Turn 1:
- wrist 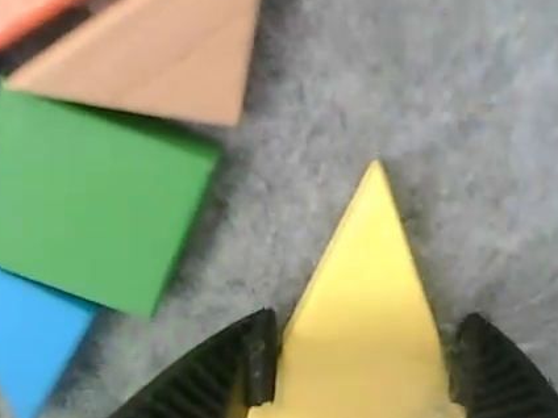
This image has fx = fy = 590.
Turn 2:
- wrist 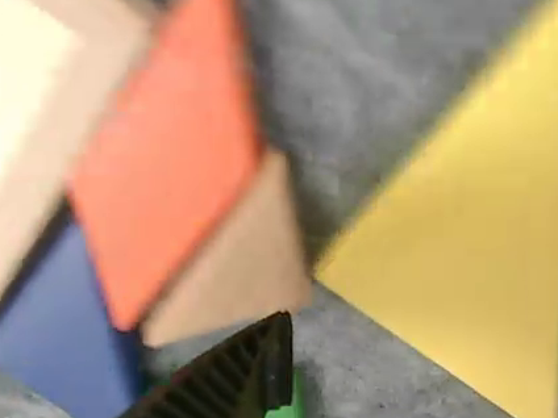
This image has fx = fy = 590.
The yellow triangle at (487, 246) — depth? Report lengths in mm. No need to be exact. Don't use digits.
One hundred nineteen millimetres.
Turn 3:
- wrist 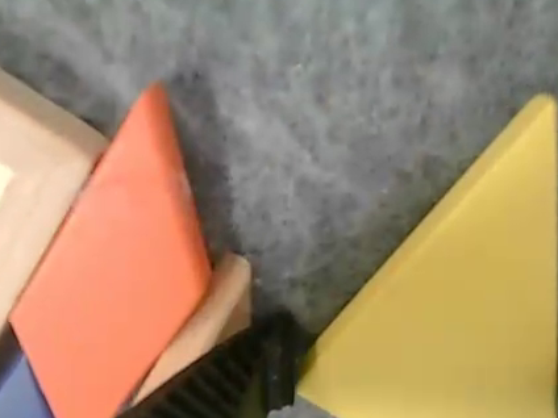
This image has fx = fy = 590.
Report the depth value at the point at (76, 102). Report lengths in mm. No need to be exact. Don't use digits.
One hundred four millimetres.
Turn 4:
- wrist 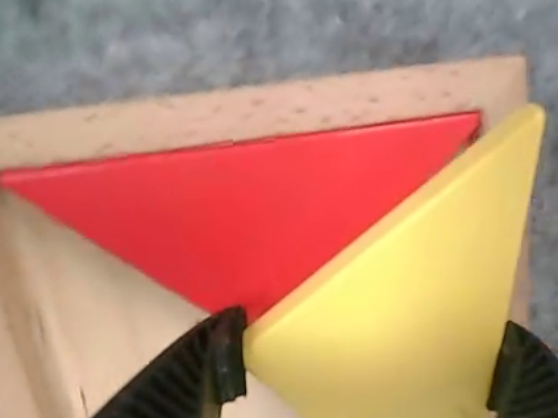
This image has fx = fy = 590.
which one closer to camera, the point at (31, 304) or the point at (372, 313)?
The point at (372, 313).
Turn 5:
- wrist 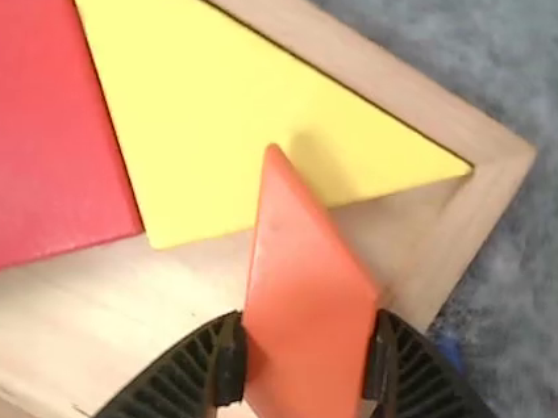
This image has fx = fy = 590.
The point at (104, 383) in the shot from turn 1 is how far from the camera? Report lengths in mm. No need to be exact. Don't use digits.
One hundred thirty-four millimetres.
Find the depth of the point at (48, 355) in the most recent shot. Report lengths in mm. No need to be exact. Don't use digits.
One hundred forty-two millimetres.
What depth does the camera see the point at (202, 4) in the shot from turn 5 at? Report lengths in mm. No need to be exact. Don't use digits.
One hundred twenty-seven millimetres.
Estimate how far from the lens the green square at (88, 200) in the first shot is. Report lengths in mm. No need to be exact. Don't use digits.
One hundred eight millimetres.
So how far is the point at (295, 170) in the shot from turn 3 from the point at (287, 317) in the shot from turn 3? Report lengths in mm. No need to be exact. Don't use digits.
Thirty millimetres.
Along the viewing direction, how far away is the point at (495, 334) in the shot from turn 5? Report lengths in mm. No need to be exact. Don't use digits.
One hundred thirty-four millimetres.
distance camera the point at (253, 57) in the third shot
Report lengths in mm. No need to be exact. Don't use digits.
Ninety-eight millimetres.
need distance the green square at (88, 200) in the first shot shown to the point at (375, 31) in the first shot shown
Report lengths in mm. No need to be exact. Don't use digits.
Fifty-seven millimetres.
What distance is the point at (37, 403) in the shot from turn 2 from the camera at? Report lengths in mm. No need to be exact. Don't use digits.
One hundred fifty-seven millimetres.
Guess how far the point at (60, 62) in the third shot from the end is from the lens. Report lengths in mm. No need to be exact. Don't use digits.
One hundred one millimetres.
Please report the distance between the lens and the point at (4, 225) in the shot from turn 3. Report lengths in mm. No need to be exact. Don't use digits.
One hundred six millimetres.
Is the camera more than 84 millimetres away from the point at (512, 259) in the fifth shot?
Yes.
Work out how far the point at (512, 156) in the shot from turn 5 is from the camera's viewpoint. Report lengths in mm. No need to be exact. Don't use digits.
One hundred twenty-four millimetres.
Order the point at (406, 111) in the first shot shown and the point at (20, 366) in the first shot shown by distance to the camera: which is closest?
The point at (406, 111) in the first shot shown.
